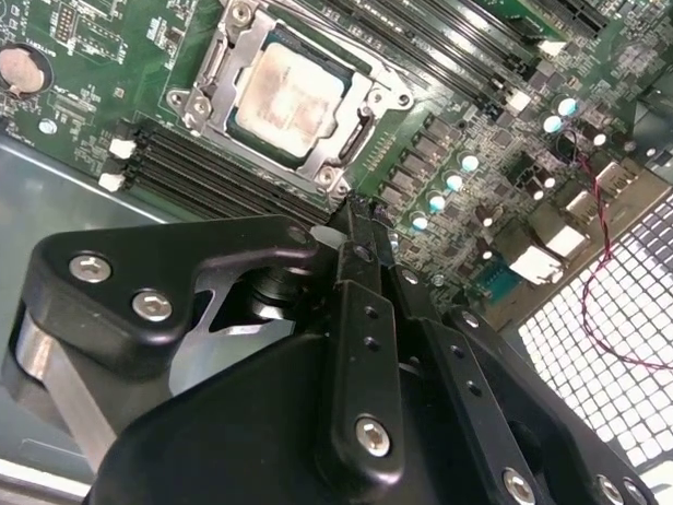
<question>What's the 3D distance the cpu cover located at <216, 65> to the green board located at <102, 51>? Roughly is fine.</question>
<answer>55 mm</answer>
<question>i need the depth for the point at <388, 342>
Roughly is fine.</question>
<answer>85 mm</answer>
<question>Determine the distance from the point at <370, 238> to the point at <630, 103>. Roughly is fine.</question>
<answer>163 mm</answer>
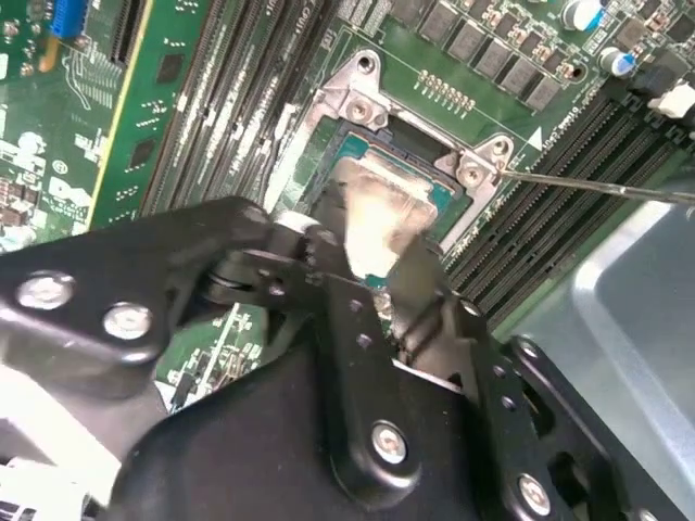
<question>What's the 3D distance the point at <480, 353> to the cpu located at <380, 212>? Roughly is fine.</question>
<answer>75 mm</answer>
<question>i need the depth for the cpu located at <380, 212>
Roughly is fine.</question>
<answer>160 mm</answer>
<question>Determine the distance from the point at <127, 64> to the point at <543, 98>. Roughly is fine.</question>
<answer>137 mm</answer>
